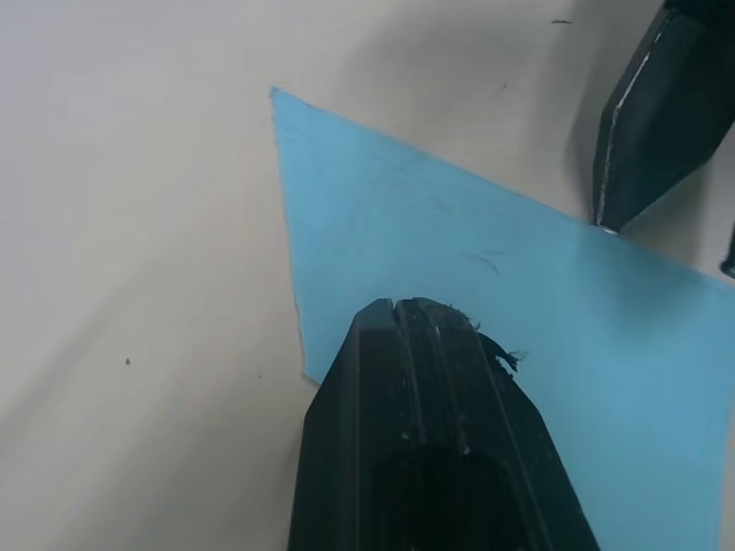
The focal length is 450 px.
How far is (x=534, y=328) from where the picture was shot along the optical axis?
97 millimetres

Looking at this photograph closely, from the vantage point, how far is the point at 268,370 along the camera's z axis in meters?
0.10

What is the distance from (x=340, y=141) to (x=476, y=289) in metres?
0.06

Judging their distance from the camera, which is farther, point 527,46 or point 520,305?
point 527,46

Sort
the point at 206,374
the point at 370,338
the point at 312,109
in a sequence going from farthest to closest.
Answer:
the point at 312,109 → the point at 206,374 → the point at 370,338

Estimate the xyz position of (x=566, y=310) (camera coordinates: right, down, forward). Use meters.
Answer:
(0.043, 0.008, 0.098)

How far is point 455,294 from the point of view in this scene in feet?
0.33

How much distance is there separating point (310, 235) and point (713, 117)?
0.309 feet

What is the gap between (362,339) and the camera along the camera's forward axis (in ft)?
0.23

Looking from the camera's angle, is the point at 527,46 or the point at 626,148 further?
the point at 527,46

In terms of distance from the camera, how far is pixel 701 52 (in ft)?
0.32

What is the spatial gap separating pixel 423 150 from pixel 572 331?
0.06 metres

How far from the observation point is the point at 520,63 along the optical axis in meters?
0.14

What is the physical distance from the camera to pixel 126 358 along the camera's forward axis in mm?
98

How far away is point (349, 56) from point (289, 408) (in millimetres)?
111

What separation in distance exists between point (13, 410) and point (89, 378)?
0.02 meters

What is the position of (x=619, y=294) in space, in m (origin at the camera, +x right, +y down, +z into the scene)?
(0.056, 0.004, 0.100)

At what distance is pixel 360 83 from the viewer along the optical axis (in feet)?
0.45

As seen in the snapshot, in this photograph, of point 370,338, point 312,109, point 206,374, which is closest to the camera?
point 370,338

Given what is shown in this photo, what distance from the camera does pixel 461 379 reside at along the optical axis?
0.206 ft

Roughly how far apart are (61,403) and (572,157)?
0.14 metres

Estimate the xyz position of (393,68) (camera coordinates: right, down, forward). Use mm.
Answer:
(8, -65, 142)

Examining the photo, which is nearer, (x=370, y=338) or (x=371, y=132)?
(x=370, y=338)
